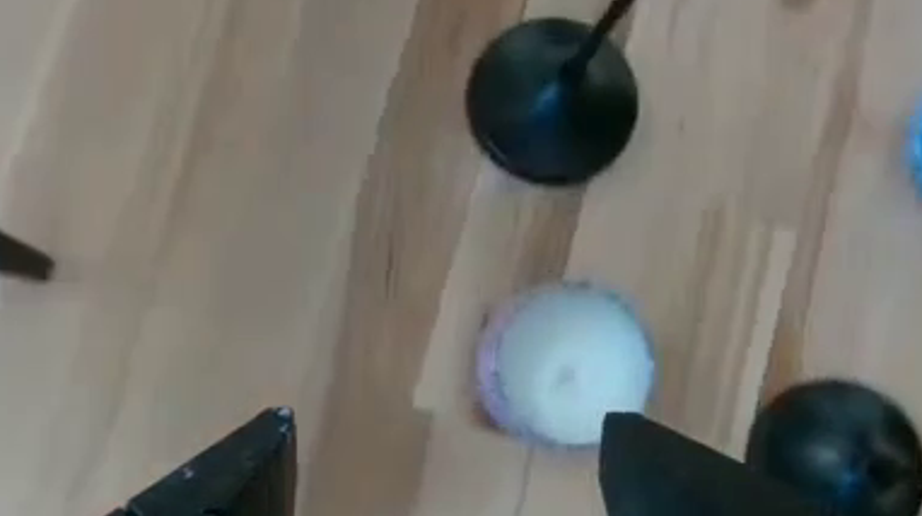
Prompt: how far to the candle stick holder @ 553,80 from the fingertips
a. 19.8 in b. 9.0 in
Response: b.

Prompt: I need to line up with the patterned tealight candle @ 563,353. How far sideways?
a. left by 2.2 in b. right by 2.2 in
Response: b.

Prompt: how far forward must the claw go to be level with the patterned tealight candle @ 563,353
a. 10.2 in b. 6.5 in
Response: b.

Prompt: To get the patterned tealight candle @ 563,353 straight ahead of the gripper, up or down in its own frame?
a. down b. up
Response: a.

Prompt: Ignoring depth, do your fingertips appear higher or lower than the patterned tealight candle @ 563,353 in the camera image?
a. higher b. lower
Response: b.

